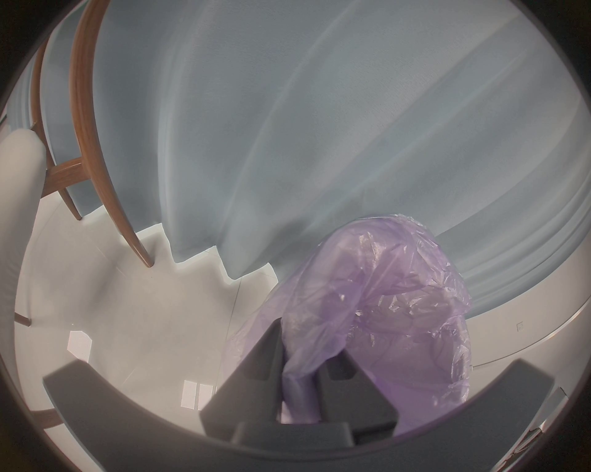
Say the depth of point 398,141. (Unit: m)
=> 0.199 m.
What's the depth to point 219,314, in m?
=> 0.438 m.
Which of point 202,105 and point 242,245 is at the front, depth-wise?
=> Point 202,105.
